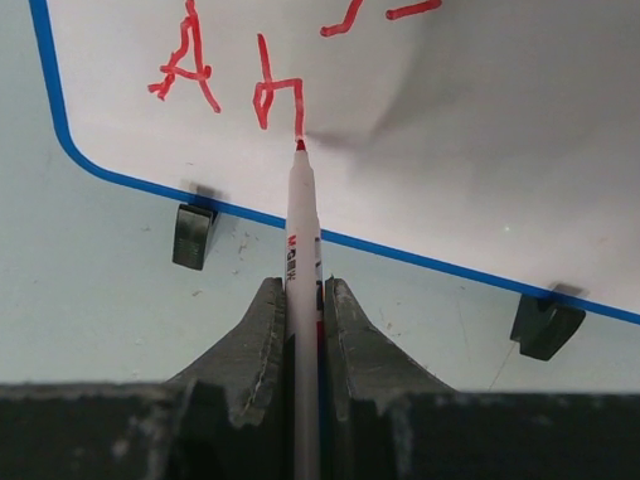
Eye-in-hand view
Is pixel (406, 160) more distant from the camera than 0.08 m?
yes

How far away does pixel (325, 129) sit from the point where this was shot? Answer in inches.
7.1 in

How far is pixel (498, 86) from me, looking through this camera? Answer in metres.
0.158 m

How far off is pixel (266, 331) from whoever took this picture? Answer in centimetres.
10.1 cm

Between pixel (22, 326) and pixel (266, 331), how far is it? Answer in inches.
6.9 in

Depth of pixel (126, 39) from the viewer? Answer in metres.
0.166 m

